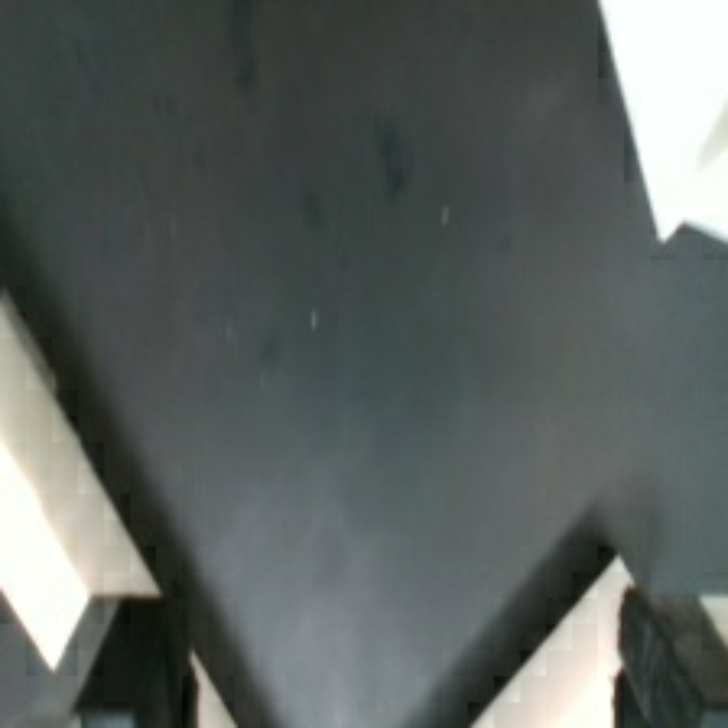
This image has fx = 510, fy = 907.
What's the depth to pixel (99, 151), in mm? 178 mm
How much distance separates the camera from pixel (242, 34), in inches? 6.8 in
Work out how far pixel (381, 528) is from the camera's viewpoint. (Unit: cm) 20.6 cm
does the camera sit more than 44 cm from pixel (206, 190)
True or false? false
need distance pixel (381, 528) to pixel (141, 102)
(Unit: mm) 124 mm
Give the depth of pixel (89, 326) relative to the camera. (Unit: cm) 18.8 cm
